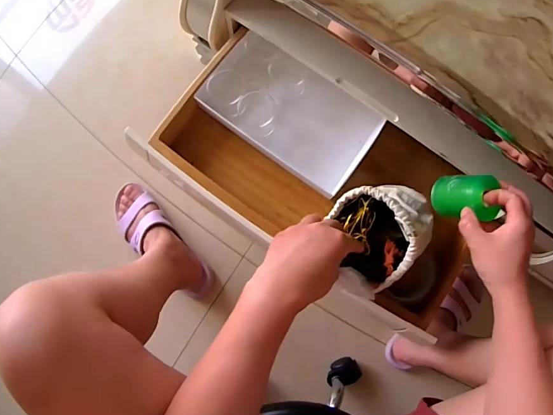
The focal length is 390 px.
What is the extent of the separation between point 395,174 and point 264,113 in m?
0.227

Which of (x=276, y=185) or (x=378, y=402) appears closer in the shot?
(x=276, y=185)

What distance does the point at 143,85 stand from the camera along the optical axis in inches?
30.39

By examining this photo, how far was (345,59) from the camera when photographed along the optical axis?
1.688 feet

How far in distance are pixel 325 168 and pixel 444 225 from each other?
0.203 m

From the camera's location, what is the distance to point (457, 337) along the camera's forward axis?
57.7 cm

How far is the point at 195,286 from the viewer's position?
694 mm

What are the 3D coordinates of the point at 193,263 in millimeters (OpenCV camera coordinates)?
(-150, 100, 680)

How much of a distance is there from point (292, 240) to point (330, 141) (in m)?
0.264

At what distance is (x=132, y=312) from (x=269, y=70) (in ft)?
1.293

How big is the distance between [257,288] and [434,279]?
0.322 metres

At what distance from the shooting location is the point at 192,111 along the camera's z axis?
1.923 feet

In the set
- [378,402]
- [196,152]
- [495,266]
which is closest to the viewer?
[495,266]

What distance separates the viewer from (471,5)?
314 mm

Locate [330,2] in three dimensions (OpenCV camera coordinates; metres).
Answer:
(0.046, -0.197, 0.336)

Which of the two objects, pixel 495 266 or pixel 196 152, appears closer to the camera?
pixel 495 266

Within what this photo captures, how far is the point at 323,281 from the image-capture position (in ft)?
1.215

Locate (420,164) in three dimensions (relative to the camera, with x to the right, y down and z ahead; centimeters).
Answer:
(22.3, -6.6, 57.3)

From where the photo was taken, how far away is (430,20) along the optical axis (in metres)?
0.310

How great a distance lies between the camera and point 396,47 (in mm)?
330

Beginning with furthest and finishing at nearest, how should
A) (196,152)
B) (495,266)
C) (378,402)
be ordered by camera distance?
(378,402), (196,152), (495,266)

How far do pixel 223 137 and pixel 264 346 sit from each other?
36.9cm
